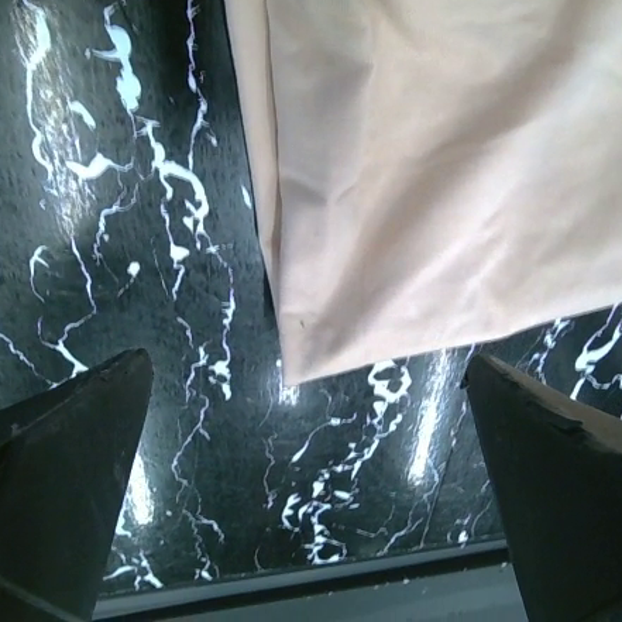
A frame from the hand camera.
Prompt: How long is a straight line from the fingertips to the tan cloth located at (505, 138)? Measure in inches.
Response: 4.9 inches

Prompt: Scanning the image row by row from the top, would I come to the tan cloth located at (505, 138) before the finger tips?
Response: yes

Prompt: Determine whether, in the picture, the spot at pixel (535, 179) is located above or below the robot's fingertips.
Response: above

